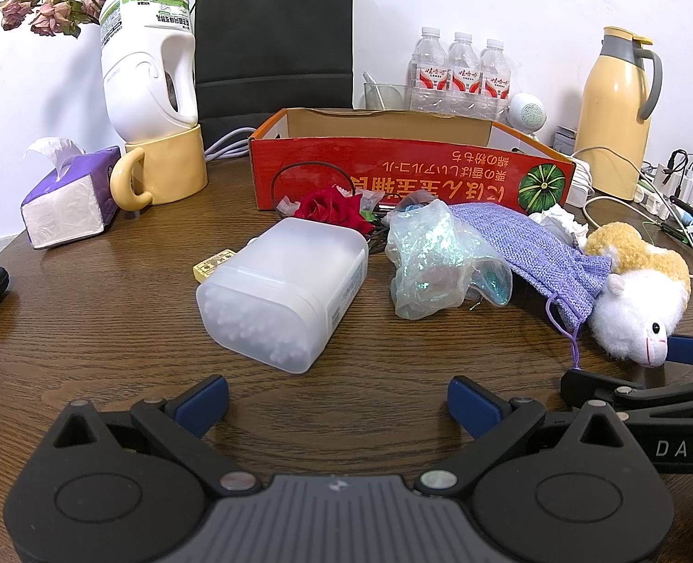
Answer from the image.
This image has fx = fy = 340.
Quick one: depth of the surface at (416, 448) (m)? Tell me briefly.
0.129m.
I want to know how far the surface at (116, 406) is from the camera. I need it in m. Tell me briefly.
Estimated at 0.136m.
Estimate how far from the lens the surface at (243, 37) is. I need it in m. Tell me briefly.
Around 0.411m.
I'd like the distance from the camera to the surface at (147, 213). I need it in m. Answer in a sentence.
I'd say 0.323m.
